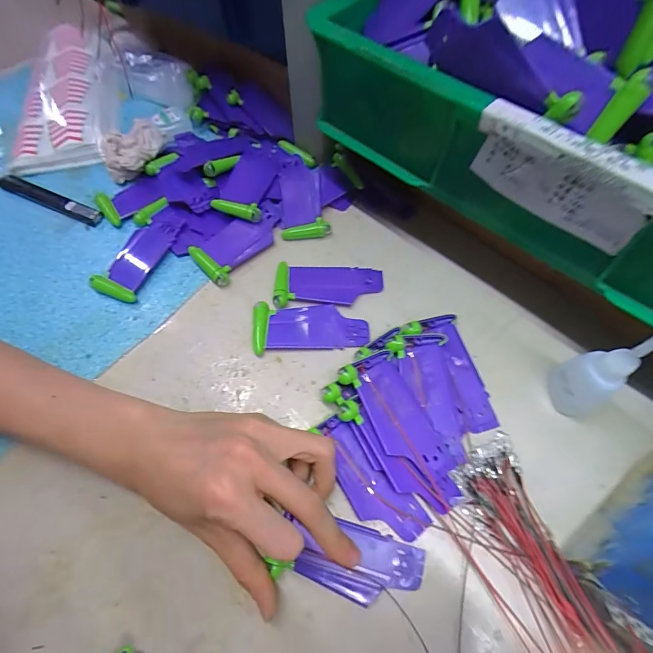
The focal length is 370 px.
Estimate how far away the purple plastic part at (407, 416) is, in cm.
24.7
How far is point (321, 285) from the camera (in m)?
0.303
